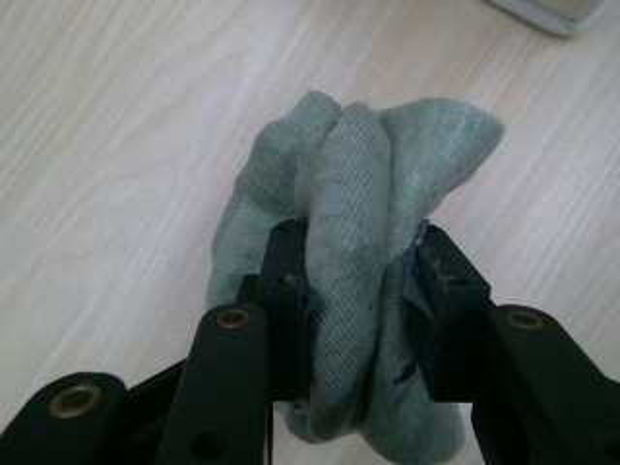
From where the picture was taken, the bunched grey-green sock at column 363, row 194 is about 8.2 cm away.
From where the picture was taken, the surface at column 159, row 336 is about 17.9 cm away.
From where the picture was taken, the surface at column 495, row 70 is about 17.9 cm away.
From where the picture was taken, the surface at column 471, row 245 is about 17.3 cm away.
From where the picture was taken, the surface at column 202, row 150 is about 18.6 cm away.
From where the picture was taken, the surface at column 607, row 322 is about 16.5 cm away.
